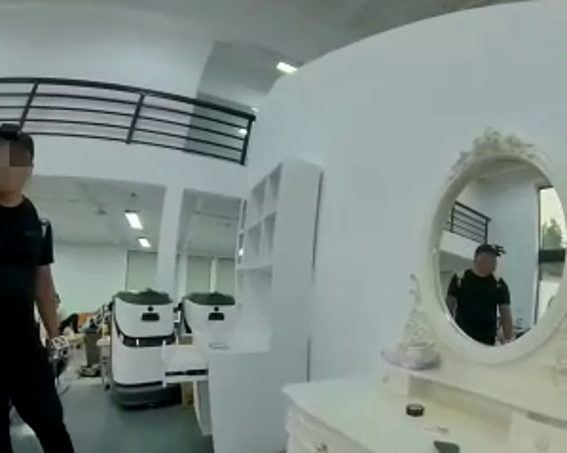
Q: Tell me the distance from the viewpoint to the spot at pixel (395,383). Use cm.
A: 74.6
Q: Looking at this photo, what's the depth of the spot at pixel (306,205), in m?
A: 1.801
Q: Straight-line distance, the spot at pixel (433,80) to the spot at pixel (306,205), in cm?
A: 96.5
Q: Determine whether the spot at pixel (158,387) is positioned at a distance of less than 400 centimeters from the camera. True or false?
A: true
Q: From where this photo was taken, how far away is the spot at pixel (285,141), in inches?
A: 109.9
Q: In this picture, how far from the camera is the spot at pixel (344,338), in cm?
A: 129.5
